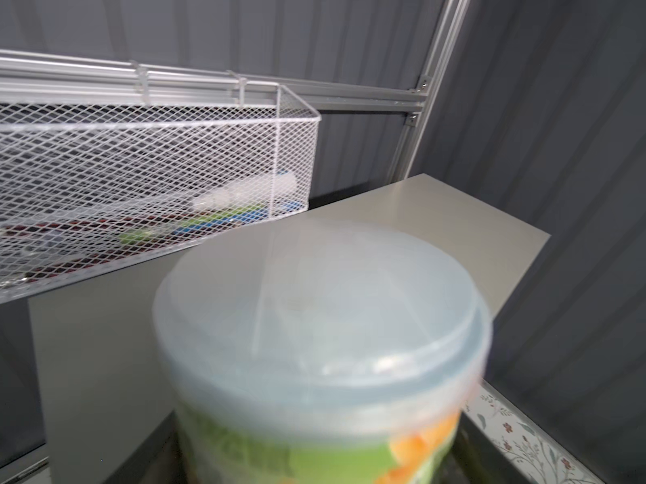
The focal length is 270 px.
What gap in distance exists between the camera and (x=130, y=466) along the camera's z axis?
0.198 ft

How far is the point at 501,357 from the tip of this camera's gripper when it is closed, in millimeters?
687

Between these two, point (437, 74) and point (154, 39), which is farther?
point (437, 74)

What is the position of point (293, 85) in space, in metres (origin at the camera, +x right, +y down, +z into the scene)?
(-0.039, -0.192, 0.357)

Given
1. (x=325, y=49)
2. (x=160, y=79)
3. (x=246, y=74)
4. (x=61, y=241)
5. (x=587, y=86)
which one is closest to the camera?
(x=61, y=241)

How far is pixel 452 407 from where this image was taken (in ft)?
0.220

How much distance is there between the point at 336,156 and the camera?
20.24 inches

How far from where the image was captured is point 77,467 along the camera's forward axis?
116 millimetres

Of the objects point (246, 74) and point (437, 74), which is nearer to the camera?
point (246, 74)

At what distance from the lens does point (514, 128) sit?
1.626ft

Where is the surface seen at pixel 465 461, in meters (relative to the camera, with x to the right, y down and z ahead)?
(0.035, 0.051, 0.069)

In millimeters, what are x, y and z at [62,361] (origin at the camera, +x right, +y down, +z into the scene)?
(-145, 63, 146)

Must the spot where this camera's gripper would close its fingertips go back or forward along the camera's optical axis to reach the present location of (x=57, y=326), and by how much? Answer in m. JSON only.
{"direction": "forward", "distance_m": 0.067}

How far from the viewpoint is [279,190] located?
0.289m

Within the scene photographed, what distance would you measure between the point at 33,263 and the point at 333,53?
40.6 cm

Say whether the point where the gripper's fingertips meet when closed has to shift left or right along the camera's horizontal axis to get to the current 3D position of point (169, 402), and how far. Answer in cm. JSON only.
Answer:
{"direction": "left", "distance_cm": 7.7}

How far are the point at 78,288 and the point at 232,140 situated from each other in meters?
0.149

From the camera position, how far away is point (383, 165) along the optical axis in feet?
2.109

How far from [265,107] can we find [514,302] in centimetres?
58.5

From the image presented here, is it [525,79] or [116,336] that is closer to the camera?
[116,336]

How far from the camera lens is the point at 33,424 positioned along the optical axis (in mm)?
373

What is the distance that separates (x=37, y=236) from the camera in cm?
19.6

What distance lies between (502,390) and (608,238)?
380 millimetres

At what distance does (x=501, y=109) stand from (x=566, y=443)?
633 mm

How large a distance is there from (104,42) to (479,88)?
570 mm

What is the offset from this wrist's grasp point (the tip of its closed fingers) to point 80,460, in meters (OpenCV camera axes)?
(-0.105, 0.041, 0.024)

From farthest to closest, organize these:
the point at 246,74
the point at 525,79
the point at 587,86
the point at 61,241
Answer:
the point at 525,79 > the point at 587,86 > the point at 246,74 > the point at 61,241
